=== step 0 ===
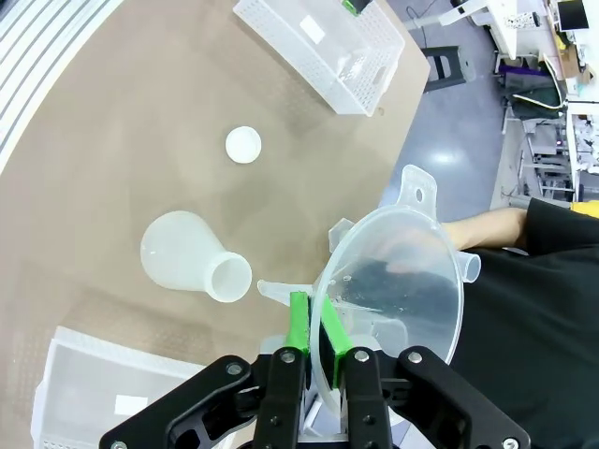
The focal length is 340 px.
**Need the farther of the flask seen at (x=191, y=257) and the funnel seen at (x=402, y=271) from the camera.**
flask

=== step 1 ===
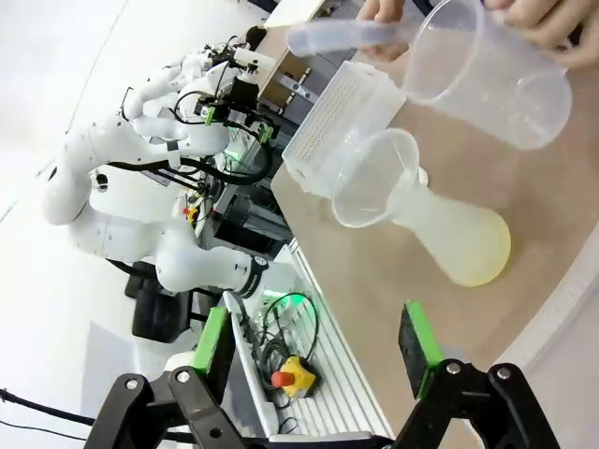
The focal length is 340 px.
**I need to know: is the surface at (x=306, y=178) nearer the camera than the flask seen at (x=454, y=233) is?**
no

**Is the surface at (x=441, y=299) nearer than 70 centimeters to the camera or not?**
yes

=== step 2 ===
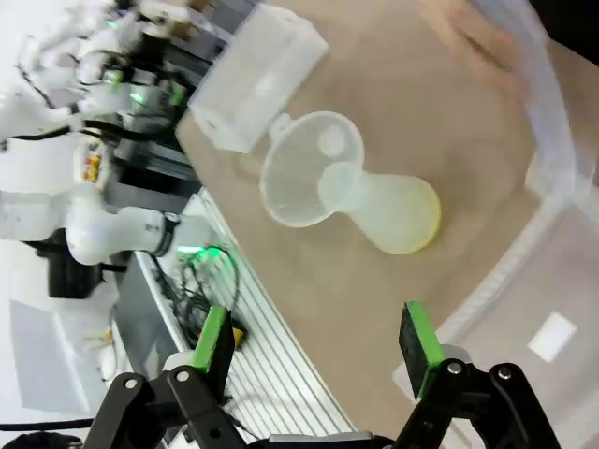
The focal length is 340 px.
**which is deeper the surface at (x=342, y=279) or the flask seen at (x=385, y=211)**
surface at (x=342, y=279)

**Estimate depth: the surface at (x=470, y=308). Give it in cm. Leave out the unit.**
32.1

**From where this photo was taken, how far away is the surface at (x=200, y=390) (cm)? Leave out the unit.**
8.7

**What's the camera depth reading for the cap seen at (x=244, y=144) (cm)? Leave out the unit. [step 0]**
47.8

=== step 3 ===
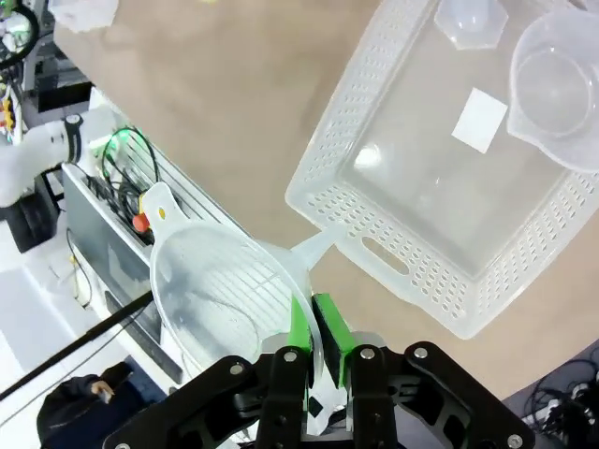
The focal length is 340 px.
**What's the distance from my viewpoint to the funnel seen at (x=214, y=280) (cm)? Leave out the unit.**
17.0

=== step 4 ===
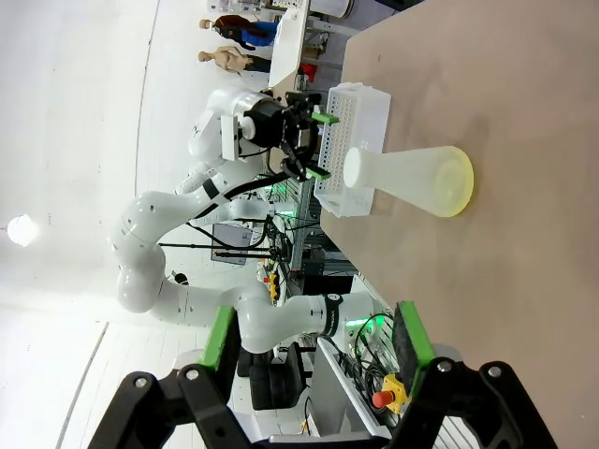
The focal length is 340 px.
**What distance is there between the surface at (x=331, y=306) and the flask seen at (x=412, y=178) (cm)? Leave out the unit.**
59.4

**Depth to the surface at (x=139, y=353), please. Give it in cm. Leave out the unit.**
276.7

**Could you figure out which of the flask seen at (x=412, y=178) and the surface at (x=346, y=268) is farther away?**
surface at (x=346, y=268)

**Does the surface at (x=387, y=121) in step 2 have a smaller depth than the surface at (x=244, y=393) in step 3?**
no

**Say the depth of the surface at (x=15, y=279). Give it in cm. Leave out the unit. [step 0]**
30.2

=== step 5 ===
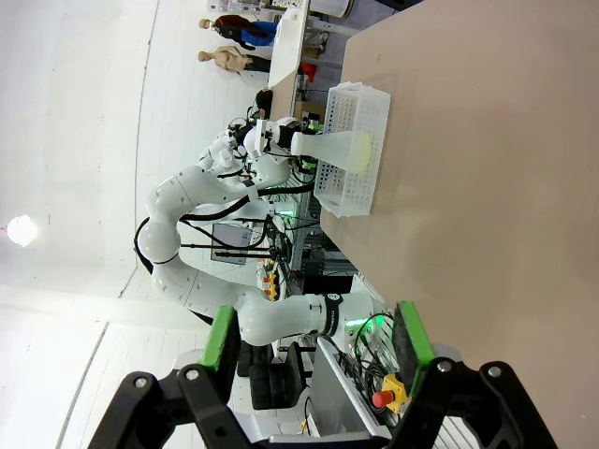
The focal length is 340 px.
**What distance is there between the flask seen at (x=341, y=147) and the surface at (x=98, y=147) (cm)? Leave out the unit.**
377.0

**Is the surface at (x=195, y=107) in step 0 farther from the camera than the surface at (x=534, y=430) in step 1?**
yes

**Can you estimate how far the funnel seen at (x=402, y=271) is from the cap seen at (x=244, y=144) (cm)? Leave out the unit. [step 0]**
35.5

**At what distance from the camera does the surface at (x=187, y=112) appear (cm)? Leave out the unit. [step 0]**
42.2

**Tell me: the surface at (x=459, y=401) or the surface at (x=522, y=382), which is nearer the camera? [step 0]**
surface at (x=459, y=401)

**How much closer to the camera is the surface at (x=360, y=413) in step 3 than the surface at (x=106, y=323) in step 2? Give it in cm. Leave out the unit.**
235.0

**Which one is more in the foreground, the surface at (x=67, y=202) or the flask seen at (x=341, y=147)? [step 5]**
flask seen at (x=341, y=147)

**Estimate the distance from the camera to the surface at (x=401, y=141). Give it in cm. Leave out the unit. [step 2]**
45.8

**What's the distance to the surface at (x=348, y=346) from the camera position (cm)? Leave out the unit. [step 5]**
93.7

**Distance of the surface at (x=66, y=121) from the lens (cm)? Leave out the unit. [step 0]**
32.3

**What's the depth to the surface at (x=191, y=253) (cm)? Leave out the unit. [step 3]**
16.2

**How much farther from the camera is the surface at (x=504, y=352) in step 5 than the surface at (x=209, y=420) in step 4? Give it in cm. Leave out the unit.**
25.8

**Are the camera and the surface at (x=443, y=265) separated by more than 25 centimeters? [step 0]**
no

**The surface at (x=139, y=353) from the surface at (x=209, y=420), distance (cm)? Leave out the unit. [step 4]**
325.3

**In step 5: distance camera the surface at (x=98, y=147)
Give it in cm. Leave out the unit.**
345.4

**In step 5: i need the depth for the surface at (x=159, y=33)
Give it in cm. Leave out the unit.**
322.7

